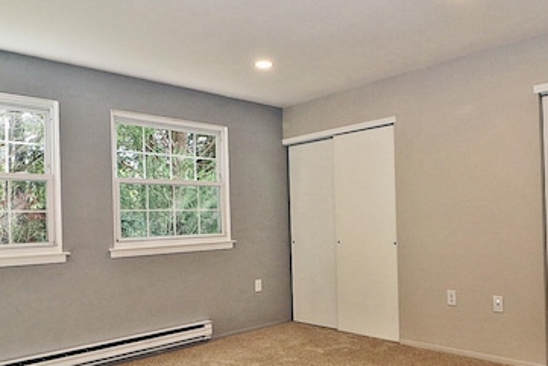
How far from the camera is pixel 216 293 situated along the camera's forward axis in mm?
4462

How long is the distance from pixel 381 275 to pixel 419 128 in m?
1.37

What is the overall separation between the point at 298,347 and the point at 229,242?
4.14ft

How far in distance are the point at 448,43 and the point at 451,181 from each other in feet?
3.46

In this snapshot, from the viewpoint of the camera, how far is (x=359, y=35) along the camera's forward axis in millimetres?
3245

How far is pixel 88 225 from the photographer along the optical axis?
12.6 ft

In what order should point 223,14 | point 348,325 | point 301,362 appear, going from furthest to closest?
1. point 348,325
2. point 301,362
3. point 223,14

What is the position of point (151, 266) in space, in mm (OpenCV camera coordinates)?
(-1064, 744, 4097)

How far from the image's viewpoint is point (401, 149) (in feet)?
13.2

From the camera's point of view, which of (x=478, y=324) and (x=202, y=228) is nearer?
(x=478, y=324)

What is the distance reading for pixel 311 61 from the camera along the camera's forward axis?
3761 millimetres

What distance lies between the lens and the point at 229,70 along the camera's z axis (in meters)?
4.00

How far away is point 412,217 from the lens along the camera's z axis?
3.91 meters

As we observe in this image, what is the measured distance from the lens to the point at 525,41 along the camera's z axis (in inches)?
130

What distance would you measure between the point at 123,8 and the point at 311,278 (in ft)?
10.2

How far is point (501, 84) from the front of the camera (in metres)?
3.41

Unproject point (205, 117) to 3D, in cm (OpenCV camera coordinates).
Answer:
(-64, -61, 465)

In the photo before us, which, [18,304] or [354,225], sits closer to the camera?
[18,304]

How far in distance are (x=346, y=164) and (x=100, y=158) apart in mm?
2203

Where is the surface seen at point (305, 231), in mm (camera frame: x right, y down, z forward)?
(360, 540, 4996)

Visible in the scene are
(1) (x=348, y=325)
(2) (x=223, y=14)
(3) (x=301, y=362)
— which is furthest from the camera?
(1) (x=348, y=325)

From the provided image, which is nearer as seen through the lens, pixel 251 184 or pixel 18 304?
pixel 18 304

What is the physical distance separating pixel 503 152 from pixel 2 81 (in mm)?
3687
